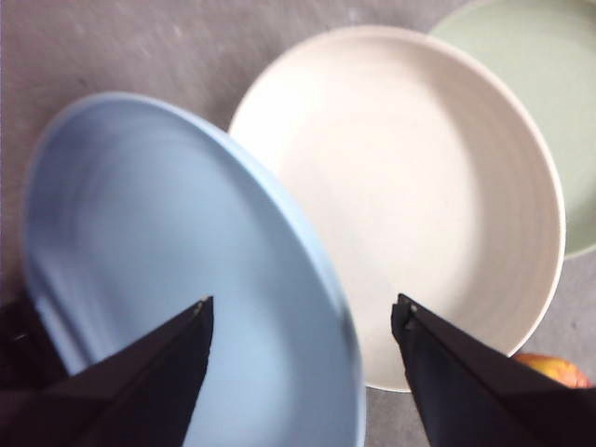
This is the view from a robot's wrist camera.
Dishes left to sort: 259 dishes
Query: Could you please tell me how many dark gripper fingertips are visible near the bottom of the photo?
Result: There are two dark gripper fingertips visible.
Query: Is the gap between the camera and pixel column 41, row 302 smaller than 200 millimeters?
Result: No
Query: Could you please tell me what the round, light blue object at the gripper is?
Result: It is a shallow dish, like a plate or bowl.
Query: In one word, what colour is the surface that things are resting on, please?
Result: Grey
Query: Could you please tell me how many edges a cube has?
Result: Twelve edges
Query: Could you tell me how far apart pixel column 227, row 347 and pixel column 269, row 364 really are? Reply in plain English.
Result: Close to 25 millimeters.
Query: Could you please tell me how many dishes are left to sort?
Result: 259 dishes
